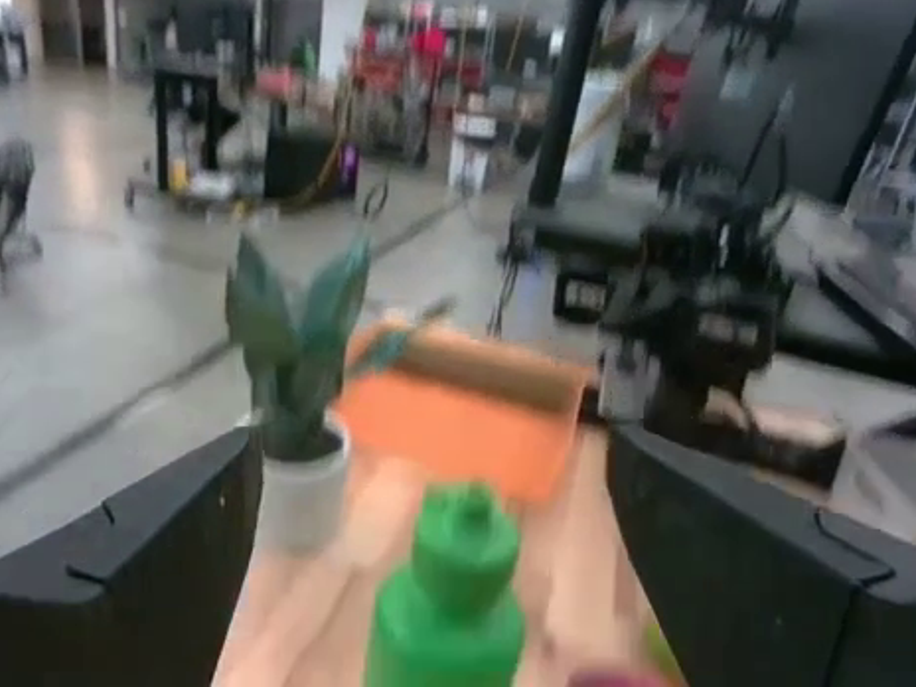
Out of the green bottle at 447,630 and the potted plant at 289,334, which is closer to the end effector? Answer in JSON.
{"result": "green bottle"}
